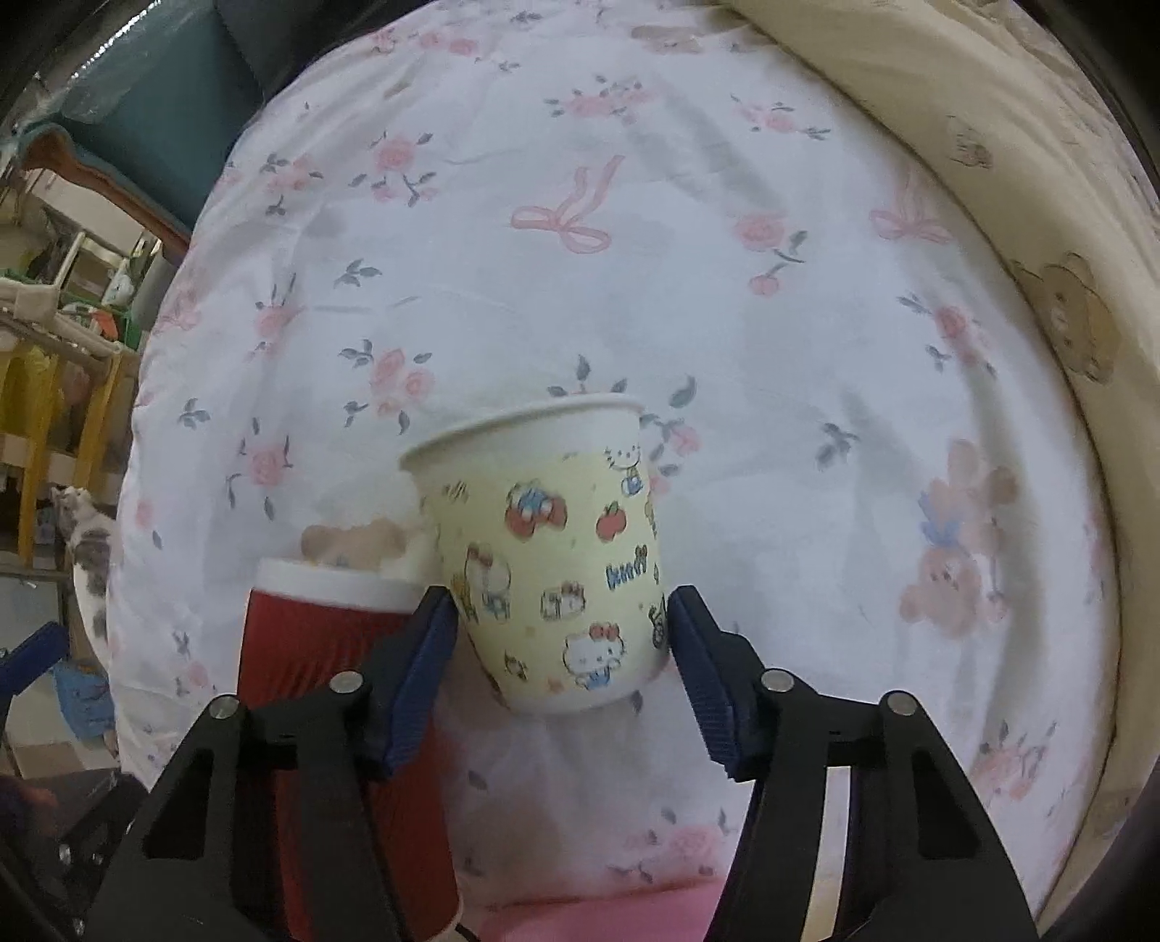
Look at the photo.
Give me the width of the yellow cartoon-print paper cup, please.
5 cm

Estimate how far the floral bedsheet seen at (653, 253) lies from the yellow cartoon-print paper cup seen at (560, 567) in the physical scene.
13 cm

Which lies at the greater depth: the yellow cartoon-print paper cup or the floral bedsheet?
the floral bedsheet

